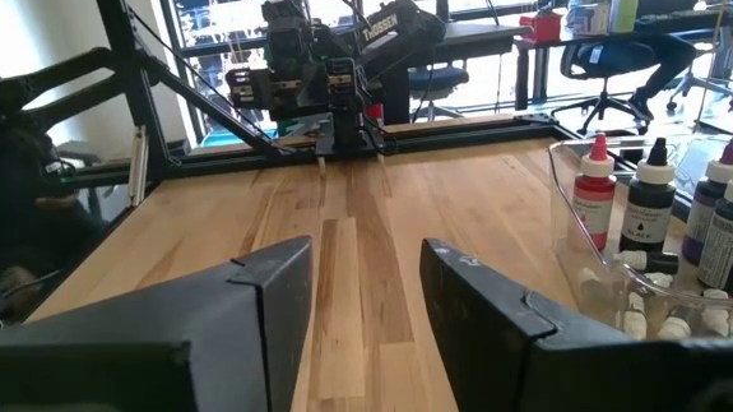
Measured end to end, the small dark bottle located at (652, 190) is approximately 11 cm.
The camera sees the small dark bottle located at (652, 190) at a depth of 36 cm.
